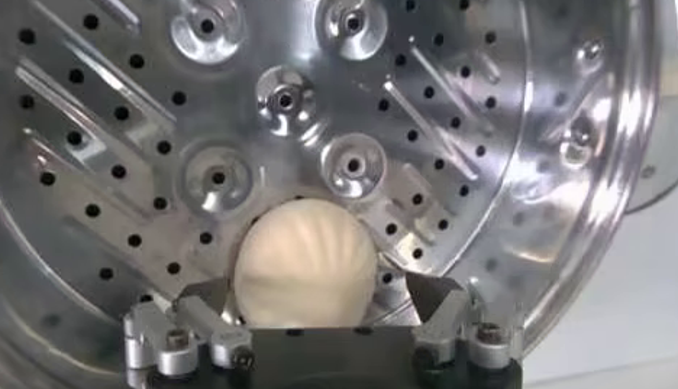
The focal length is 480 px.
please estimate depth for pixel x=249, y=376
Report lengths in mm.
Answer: Approximately 147 millimetres.
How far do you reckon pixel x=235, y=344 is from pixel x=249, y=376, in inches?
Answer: Roughly 0.4 inches in a straight line.
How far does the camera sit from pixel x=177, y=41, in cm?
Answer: 21.3 centimetres.
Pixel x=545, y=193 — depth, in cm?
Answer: Close to 25.5 centimetres.
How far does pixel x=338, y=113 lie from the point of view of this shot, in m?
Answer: That's 0.247 metres.
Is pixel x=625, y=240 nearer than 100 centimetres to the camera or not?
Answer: yes
